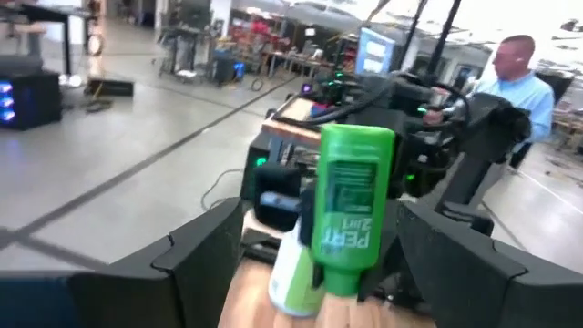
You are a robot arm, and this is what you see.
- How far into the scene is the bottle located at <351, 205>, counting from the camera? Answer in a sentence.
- The bottle located at <351, 205> sits 16.5 cm from the camera.
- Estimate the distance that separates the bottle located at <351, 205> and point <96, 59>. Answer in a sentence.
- A straight line from the bottle located at <351, 205> to point <96, 59> would be 537.1 cm long.
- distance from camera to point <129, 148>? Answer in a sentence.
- Relative to the camera, point <129, 148> sits at a depth of 284.2 cm.
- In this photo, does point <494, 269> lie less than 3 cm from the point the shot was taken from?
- No.
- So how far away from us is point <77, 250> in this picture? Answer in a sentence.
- Point <77, 250> lies at roughly 162.1 cm from the camera.
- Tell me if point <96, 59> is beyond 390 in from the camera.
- No.
